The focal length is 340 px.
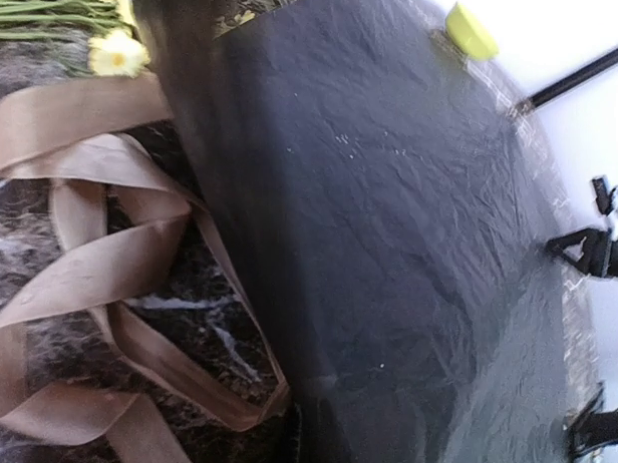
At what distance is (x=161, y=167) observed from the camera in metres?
0.150

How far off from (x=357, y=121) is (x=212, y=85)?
88mm

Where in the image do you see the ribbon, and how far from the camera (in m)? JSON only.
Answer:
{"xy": [100, 280], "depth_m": 0.118}

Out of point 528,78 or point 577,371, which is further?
point 528,78

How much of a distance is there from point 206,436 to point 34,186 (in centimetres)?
13.1

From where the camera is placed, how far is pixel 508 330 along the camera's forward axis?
232 mm

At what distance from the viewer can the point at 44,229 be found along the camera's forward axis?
113mm

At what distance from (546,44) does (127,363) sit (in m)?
0.912

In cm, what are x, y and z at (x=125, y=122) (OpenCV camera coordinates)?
(-8.7, -5.2, 14.3)

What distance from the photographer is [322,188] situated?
16.2 centimetres

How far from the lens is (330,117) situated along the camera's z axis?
182 millimetres

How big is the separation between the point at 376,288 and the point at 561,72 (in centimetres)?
90.7

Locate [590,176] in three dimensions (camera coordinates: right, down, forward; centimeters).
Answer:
(67.8, -13.1, 63.0)

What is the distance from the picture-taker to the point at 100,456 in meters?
0.098

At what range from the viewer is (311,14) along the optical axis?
214 mm

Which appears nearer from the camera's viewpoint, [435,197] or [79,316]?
[79,316]

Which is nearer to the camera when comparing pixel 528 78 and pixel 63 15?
pixel 63 15

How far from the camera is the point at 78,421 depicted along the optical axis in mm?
87
